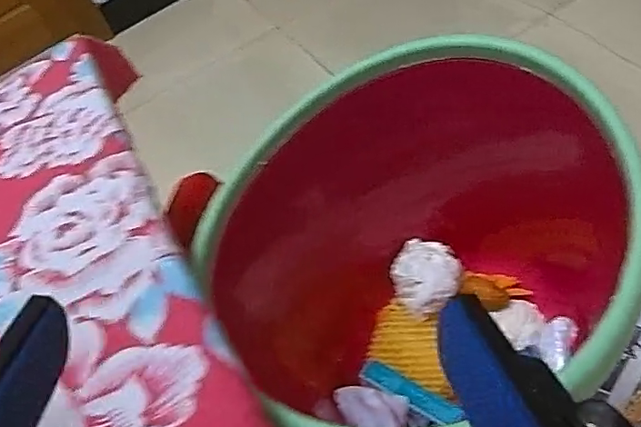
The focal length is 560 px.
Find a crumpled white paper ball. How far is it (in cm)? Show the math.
Location: (426, 273)
Endpoints: (396, 299), (451, 250)
Size in the image = sqrt((451 - 396)**2 + (299 - 250)**2) = 74 px
Real size ~ 5.9 cm
Distance from the camera = focal length * real size / size in the image = 560 * 5.9 / 74 = 44.6 cm
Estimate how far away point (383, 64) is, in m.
0.343
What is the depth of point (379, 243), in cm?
44.0
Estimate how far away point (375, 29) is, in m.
1.322
